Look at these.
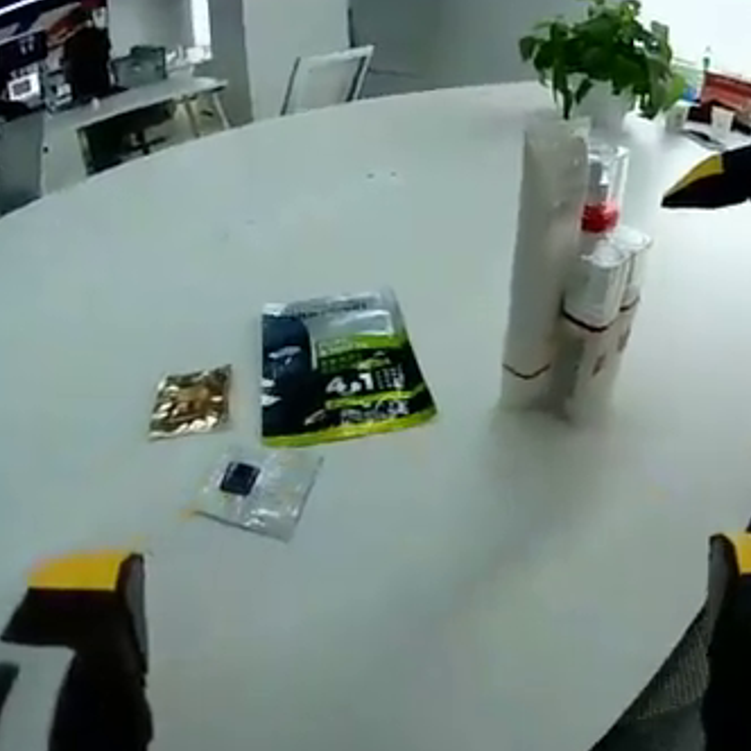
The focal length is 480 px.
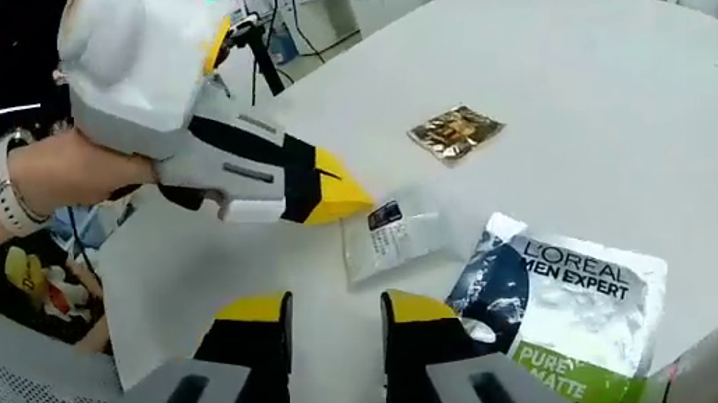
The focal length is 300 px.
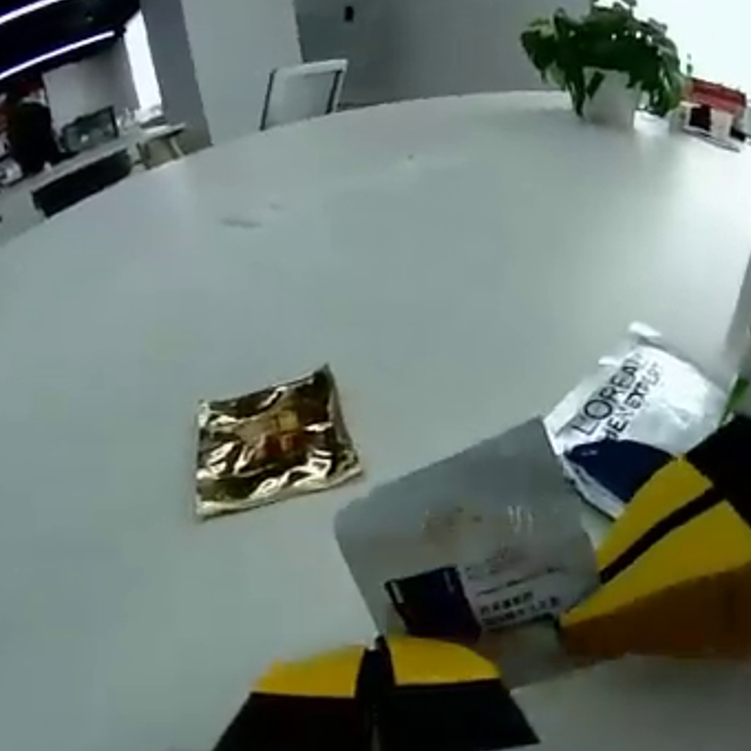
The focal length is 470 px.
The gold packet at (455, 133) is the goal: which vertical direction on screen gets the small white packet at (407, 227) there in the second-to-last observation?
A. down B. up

B.

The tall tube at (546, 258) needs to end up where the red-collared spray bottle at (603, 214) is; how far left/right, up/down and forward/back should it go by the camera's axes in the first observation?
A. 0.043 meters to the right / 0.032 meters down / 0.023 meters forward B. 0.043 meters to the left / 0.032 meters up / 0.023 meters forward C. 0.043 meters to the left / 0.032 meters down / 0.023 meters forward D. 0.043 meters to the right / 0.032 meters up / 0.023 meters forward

D.

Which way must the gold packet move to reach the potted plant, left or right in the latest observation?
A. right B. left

A.

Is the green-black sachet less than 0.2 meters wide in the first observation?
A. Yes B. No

A.

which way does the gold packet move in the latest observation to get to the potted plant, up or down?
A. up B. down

A.

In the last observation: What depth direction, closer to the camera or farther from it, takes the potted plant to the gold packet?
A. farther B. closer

B.

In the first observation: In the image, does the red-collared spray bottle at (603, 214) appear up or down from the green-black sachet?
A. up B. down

A.

